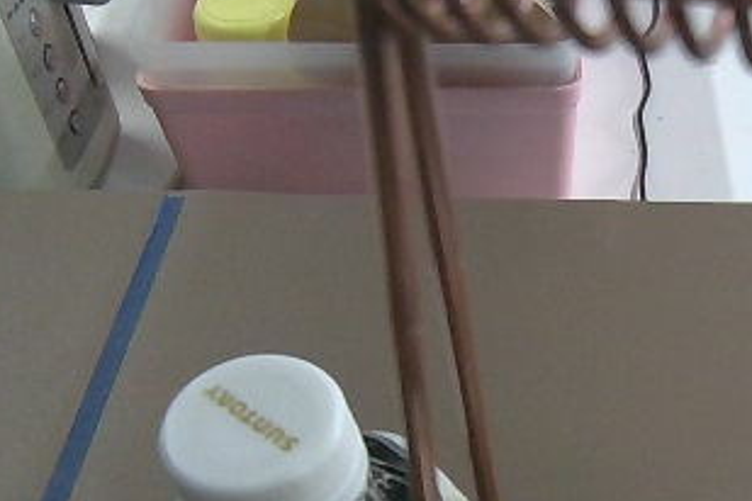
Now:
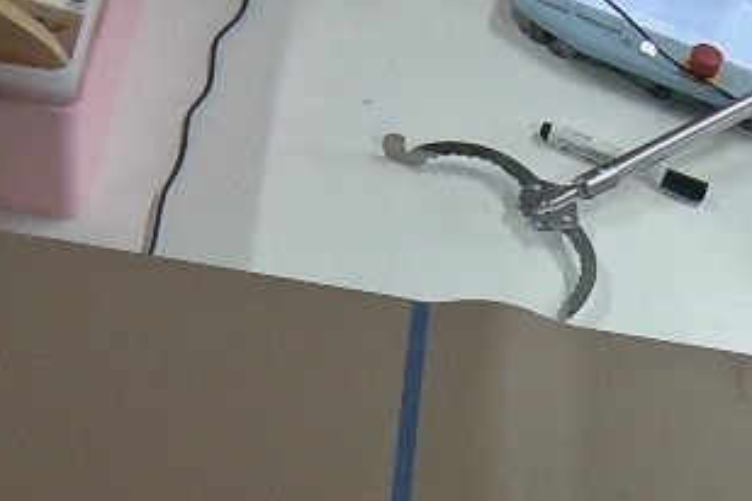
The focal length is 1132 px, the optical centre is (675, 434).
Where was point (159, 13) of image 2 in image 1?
hidden
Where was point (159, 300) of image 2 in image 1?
[721, 241]
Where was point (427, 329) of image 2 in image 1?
out of view
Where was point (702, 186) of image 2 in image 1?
out of view
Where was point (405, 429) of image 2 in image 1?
out of view
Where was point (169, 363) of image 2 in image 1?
out of view
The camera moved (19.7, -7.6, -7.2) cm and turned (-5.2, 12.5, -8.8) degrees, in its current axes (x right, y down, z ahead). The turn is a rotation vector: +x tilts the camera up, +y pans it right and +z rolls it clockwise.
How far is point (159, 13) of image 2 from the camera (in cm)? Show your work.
In image 1: hidden, so can't triangulate
Depth ≈ 85.7 cm
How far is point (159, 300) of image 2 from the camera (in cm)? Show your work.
In image 1: (721, 241)
Lens distortion: small
With the camera's turn undone = (721, 241) rotated by (5.2, -12.5, 8.8) degrees = (510, 121)
Parallax in x = 510 - 159 = 351 px
Pixels from centre = 510 - 675 = -165 px
Depth = (focal length * move right - pixels from centre * move ahead) / parallax = (1132 * 19.7 - (-165) * (-7.2)) / 351 = (22300.4 - 1188) / 351 = 21112.4 / 351 = 60.1 cm
